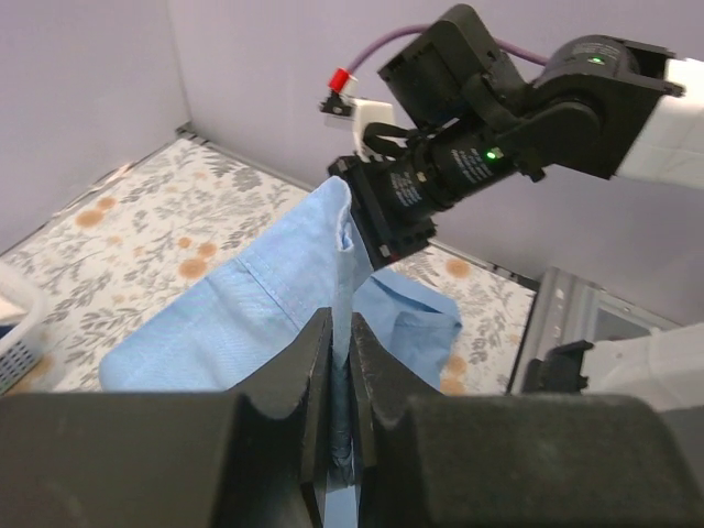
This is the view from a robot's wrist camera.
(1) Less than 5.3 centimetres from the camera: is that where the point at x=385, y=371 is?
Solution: Nope.
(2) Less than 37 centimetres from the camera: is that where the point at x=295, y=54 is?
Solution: Nope.
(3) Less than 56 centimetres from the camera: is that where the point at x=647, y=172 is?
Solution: Yep.
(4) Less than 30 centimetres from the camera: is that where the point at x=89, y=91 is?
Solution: Nope.
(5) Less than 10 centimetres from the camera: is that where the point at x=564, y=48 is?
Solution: Nope.
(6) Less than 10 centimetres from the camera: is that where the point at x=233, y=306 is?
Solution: Nope.
